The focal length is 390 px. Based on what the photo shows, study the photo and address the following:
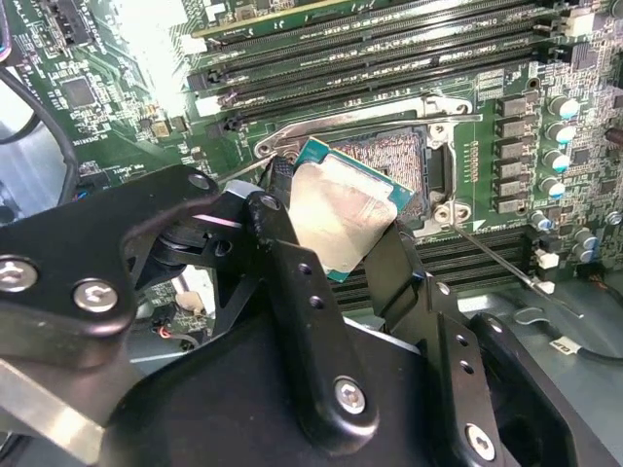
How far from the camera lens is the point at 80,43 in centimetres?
16.1

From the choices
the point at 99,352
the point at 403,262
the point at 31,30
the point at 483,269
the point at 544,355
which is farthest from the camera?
the point at 483,269

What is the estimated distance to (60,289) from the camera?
2.29 inches

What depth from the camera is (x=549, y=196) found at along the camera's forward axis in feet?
0.634

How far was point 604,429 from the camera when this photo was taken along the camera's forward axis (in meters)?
0.166

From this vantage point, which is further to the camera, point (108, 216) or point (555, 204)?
point (555, 204)

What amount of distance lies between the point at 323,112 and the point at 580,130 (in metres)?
0.123

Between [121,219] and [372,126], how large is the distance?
0.131 meters

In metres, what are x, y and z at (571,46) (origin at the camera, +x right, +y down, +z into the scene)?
(0.101, -0.071, 0.147)

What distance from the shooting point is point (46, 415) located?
0.176 ft

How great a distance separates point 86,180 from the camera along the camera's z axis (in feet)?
0.622

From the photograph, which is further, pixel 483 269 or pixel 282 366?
pixel 483 269

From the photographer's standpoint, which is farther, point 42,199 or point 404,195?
point 42,199

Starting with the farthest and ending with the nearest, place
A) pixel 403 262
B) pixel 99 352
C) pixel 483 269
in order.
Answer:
1. pixel 483 269
2. pixel 403 262
3. pixel 99 352

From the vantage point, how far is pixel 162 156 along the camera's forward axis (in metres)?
0.188

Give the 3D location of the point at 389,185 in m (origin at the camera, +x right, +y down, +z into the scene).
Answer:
(0.029, -0.017, 0.140)

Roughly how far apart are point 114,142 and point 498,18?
178mm

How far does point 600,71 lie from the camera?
168mm

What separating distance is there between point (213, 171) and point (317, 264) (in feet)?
0.390

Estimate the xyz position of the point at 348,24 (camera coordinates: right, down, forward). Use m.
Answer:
(0.016, -0.083, 0.155)

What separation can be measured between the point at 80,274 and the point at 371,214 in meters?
0.102

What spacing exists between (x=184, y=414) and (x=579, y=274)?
0.824 ft

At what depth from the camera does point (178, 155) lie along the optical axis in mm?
188
